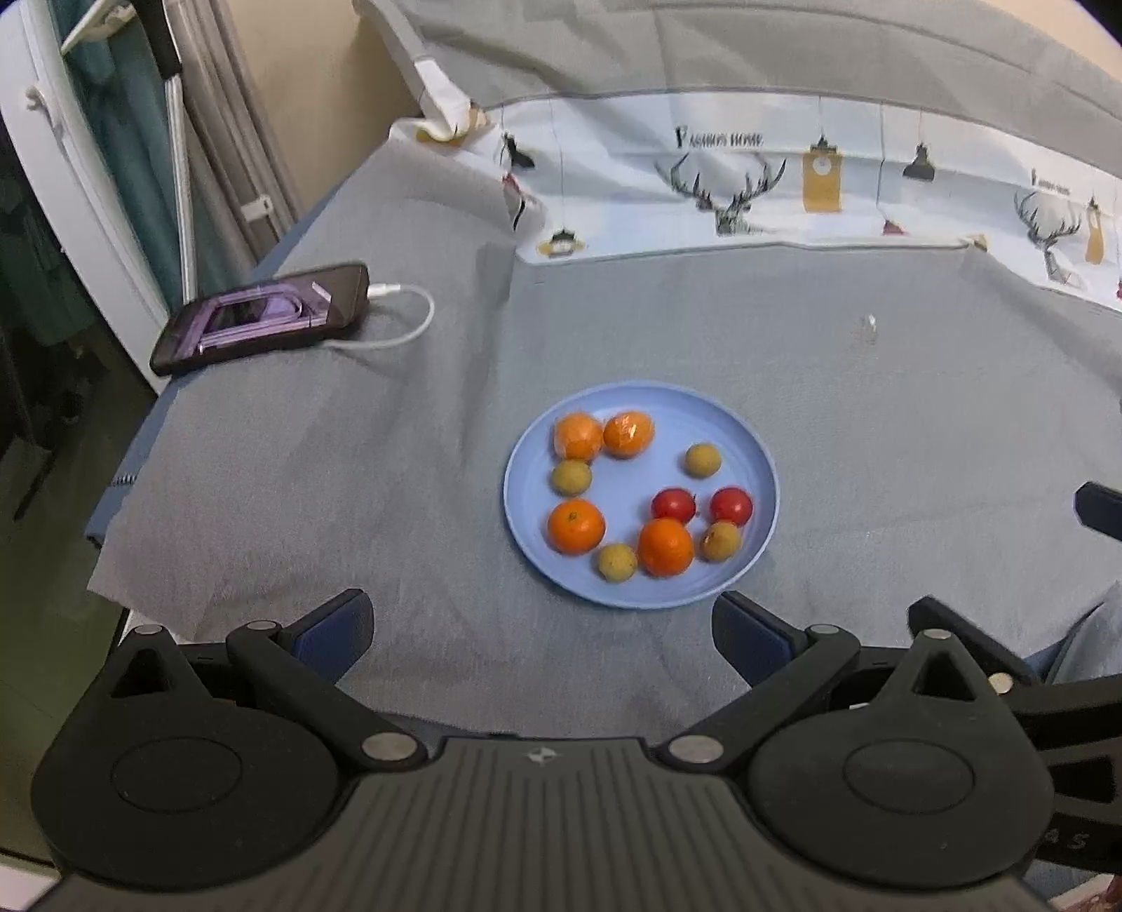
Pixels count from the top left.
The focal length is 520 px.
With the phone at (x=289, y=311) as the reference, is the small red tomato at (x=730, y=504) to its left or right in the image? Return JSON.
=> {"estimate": "right"}
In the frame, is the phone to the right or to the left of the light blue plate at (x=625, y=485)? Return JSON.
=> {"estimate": "left"}
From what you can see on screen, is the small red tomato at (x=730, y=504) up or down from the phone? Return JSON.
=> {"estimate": "down"}
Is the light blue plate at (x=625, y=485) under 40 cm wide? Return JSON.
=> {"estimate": true}
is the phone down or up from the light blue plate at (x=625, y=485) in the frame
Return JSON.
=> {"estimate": "up"}
